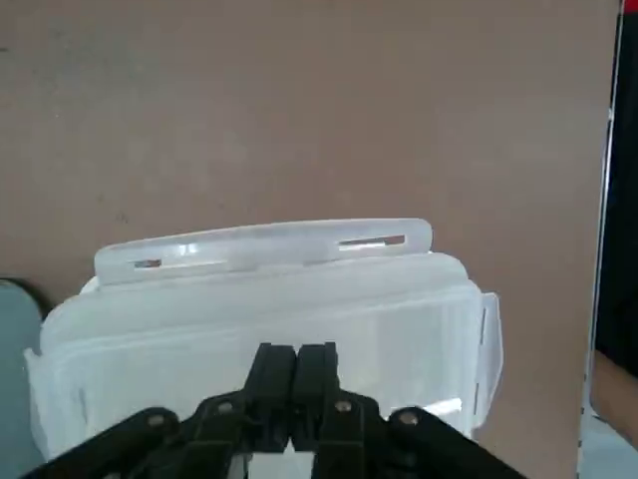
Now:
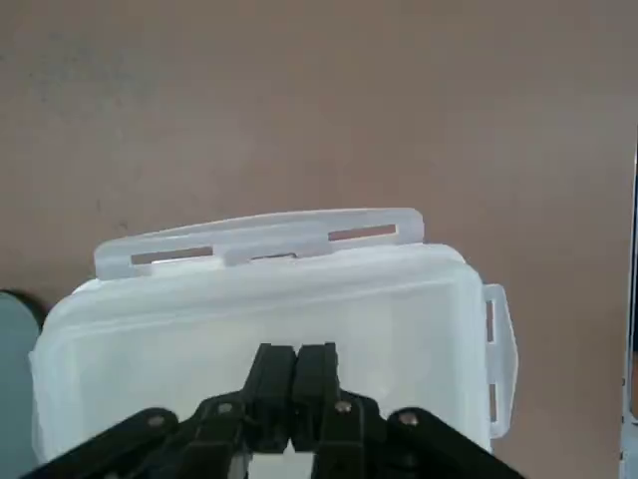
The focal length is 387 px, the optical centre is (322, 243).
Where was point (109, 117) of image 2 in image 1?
[113, 115]
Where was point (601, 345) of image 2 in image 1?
[567, 343]
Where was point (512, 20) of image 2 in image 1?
[496, 39]
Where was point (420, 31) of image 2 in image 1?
[411, 45]
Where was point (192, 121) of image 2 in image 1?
[194, 121]
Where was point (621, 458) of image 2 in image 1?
[580, 446]
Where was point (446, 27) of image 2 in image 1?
[435, 42]
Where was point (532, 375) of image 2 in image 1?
[504, 370]
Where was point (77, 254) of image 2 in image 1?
[78, 246]
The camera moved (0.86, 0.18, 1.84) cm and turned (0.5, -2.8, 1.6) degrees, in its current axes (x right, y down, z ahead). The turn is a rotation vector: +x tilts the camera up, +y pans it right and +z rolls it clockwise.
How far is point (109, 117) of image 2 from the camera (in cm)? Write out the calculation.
Match in image 1: (113, 115)
Lens distortion: small
Corrected for the turn = (113, 115) rotated by (-0.5, 2.8, -1.6) degrees = (134, 127)
Disparity in x = 134 - 109 = 25 px
Pixels from centre = 134 - 322 = -188 px
Depth = (focal length * move right - pixels from centre * move ahead) / disparity = (387 * 0.86 - (-188) * 1.84) / 25 = (332.82 - (-345.92)) / 25 = 678.74 / 25 = 27.1 cm
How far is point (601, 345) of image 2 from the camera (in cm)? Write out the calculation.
Match in image 1: (567, 343)
Lens distortion: small
Corrected for the turn = (567, 343) rotated by (-0.5, 2.8, -1.6) degrees = (598, 343)
Disparity in x = 598 - 601 = -3 px, too small to triangulate
Depth by eye ≈ 39.1 cm
